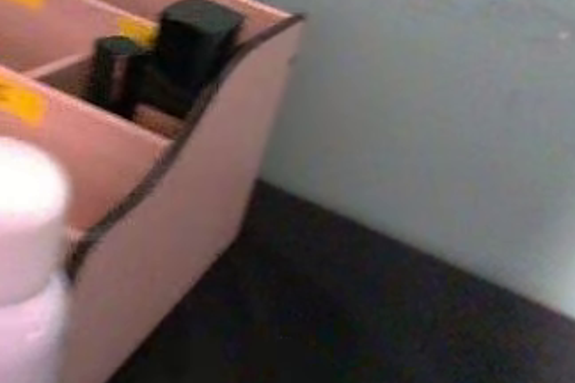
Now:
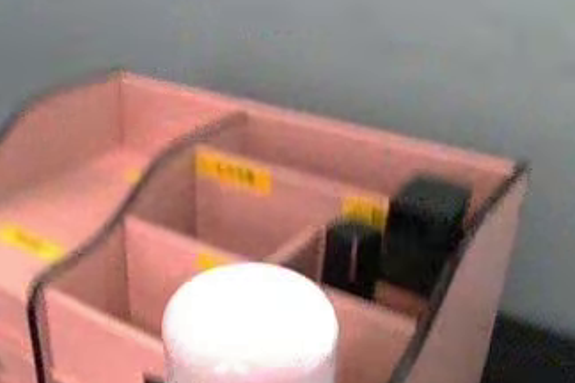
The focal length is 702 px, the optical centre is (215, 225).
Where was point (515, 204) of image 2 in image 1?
[287, 52]
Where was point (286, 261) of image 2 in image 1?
[50, 76]
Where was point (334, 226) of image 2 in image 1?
[103, 41]
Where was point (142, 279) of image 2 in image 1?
out of view
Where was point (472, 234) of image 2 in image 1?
[237, 61]
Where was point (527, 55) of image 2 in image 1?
out of view
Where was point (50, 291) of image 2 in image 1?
out of view
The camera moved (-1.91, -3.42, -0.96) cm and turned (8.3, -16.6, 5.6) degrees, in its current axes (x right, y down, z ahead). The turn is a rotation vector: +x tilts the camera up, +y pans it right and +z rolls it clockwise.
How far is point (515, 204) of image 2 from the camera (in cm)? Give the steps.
In image 1: (287, 52)
Lens distortion: small
Without the rotation = (287, 52) rotated by (-8.3, 16.6, -5.6) degrees = (487, 132)
Parallax in y = 132 − 204 = -72 px
Pixels from centre = 132 − 225 = -93 px
Depth = (focal length × move down − pixels from centre × move ahead) ÷ parallax = (702 × (-3.42) − (-93) × (-0.96)) ÷ (-72) = (-2400.84 − 89.28) ÷ (-72) = -2490.12 ÷ (-72) = 34.6 cm
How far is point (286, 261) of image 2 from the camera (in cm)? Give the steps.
In image 1: (50, 76)
Lens distortion: small
Without the rotation = (50, 76) rotated by (-8.3, 16.6, -5.6) degrees = (249, 189)
Parallax in y = 189 − 261 = -72 px
Pixels from centre = 189 − 225 = -36 px
Depth = (focal length × move down − pixels from centre × move ahead) ÷ parallax = (702 × (-3.42) − (-36) × (-0.96)) ÷ (-72) = (-2400.84 − 34.56) ÷ (-72) = -2435.4 ÷ (-72) = 33.8 cm
